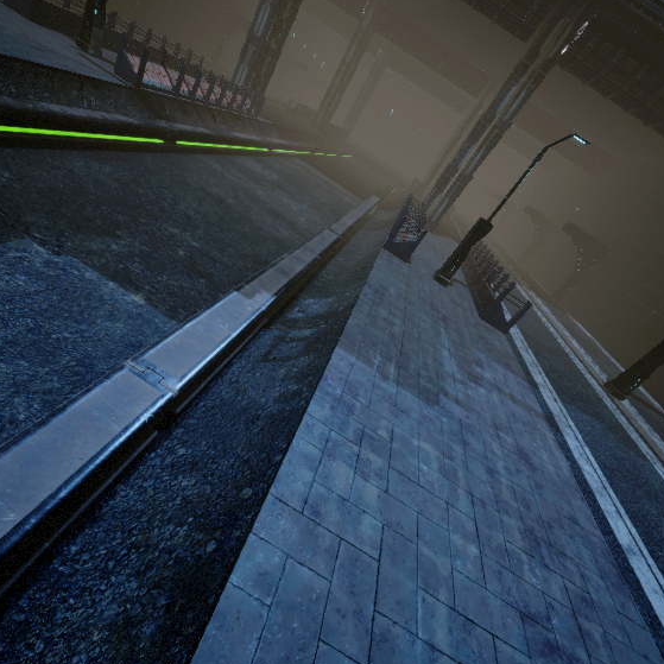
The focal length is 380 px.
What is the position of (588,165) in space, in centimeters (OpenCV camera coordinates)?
(2421, -1570, 3726)

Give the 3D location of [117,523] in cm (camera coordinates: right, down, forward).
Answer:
(-201, 178, 344)

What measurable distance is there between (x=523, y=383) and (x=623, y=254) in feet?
77.8

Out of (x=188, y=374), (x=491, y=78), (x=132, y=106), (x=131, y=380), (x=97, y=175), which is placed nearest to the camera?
(x=131, y=380)

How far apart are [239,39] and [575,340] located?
4552 cm

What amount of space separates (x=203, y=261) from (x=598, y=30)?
71.7 feet

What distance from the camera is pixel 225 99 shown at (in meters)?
19.1

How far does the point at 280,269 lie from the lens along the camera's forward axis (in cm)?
837

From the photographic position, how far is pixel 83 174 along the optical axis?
8.57 metres

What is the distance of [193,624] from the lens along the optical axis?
2523mm

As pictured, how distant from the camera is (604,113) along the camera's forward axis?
95.0ft

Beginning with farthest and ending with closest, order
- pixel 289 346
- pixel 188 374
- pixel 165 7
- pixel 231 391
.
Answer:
1. pixel 165 7
2. pixel 289 346
3. pixel 231 391
4. pixel 188 374

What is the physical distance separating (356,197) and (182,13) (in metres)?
24.1

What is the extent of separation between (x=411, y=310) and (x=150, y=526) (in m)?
7.63

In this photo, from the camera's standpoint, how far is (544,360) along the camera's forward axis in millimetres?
12998

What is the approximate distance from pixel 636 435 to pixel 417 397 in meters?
9.52

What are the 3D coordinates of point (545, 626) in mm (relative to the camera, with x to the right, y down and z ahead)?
(2179, 3019, 3936)

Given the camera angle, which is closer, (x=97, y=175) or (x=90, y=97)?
(x=97, y=175)

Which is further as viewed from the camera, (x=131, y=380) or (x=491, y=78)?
(x=491, y=78)

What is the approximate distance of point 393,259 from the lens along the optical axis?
1301 cm

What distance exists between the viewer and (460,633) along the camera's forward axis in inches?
132

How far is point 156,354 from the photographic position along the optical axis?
4465 millimetres

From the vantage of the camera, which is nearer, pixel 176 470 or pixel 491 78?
pixel 176 470
